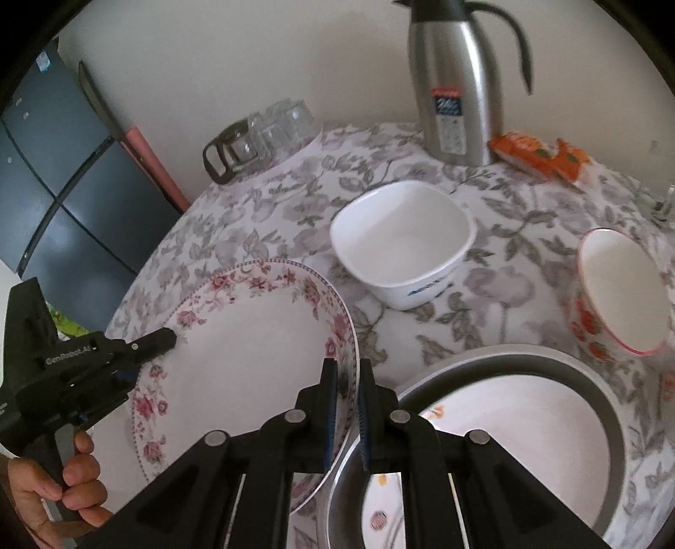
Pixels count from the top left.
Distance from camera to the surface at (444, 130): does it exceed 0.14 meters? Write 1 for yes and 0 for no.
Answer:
1
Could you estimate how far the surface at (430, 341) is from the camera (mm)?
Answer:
Approximately 203 millimeters.
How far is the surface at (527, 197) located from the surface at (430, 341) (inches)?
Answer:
8.9 inches or so.
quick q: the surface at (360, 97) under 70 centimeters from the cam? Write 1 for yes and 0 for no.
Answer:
1
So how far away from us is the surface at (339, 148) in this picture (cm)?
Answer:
43.2 centimeters from the camera.
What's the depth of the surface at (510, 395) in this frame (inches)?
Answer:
Maybe 5.4 inches.
